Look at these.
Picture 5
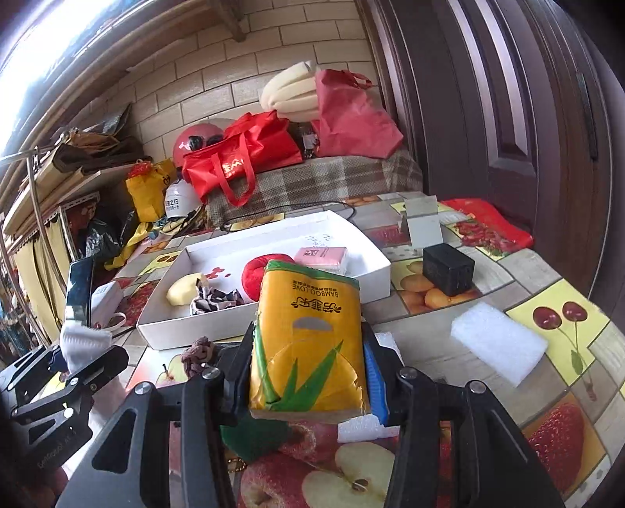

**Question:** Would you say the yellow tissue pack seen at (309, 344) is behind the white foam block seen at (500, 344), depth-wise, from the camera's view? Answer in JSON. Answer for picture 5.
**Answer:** {"estimate": false}

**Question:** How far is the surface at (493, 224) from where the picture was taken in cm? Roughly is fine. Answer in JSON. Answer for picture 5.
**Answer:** {"estimate_cm": 53}

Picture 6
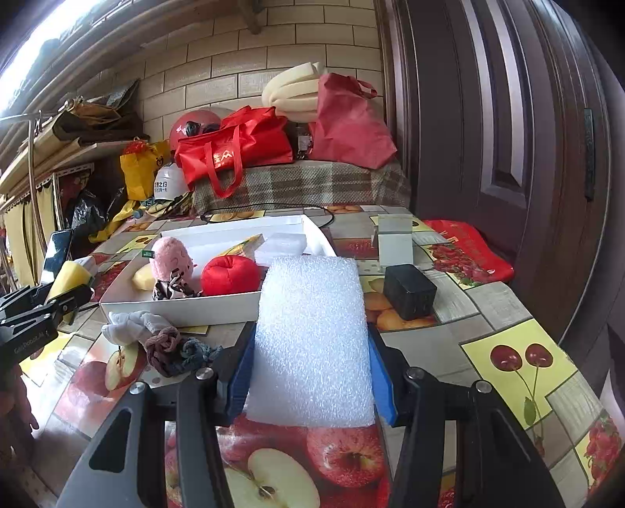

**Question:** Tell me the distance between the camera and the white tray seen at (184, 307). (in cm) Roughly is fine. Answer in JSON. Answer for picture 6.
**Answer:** {"estimate_cm": 22}

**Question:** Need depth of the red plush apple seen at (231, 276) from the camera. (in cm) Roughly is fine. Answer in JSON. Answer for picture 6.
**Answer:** {"estimate_cm": 25}

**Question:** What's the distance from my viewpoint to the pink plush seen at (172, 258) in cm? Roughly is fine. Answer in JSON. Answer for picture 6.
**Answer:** {"estimate_cm": 27}

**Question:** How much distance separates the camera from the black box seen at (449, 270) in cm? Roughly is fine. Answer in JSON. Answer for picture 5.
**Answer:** {"estimate_cm": 23}

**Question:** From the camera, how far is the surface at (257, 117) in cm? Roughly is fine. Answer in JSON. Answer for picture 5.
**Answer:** {"estimate_cm": 70}

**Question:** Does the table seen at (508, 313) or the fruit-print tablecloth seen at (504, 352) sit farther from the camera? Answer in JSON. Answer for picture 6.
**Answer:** {"estimate": "table"}

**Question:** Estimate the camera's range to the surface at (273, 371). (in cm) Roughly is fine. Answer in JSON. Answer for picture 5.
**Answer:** {"estimate_cm": 8}

